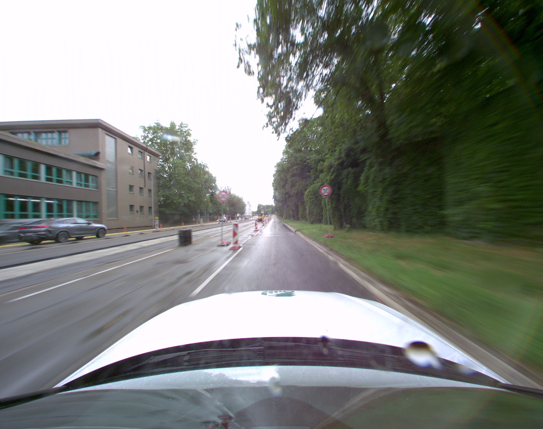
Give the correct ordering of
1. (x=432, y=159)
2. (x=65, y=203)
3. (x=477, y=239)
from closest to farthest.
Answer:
1. (x=477, y=239)
2. (x=432, y=159)
3. (x=65, y=203)

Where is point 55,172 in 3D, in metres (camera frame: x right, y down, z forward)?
(-26.95, -4.91, 24.87)

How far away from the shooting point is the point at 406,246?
6436 mm

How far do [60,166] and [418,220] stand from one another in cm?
3753

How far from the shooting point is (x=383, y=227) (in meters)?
9.94

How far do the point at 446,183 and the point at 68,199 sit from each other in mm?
37948

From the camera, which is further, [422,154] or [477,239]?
[422,154]

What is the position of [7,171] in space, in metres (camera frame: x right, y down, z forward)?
(-26.94, -4.18, 20.40)

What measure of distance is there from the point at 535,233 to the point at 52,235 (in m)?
22.1

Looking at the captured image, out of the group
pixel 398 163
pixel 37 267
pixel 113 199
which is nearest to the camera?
pixel 37 267

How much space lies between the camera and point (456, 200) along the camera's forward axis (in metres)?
6.84

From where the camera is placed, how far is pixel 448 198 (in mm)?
7192

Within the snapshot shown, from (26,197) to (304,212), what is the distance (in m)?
33.5

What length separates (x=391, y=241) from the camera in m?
7.46

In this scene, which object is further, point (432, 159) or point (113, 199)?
point (113, 199)

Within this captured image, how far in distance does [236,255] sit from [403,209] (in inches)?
307

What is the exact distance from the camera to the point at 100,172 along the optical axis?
31.3m

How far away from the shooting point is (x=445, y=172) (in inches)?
297

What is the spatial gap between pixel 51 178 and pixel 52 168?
1236 millimetres

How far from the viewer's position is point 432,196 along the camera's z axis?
341 inches

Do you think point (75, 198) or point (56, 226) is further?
point (75, 198)

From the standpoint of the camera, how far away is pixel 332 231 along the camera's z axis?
523 inches

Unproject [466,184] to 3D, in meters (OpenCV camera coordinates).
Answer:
(5.91, -0.88, 6.27)
